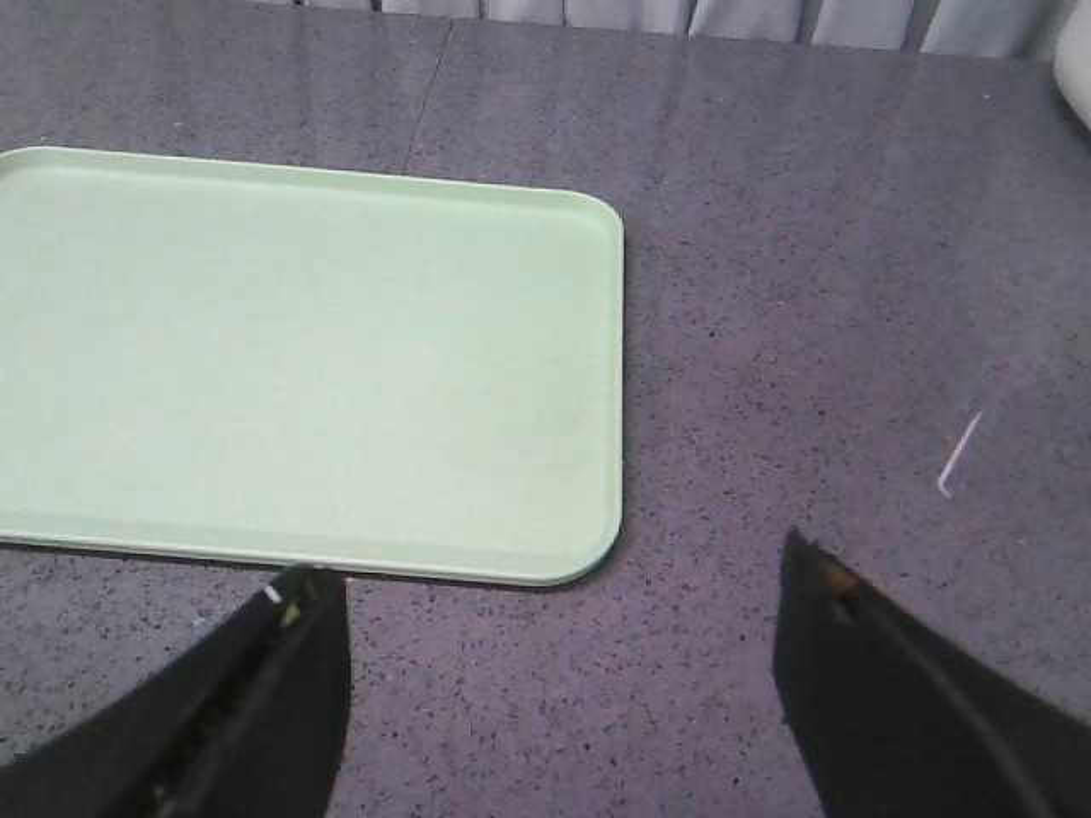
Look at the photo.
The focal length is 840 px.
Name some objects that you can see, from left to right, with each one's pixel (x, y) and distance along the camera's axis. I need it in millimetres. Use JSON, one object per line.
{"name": "light green tray", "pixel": [200, 358], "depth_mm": 403}
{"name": "white object", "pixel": [1073, 58], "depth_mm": 579}

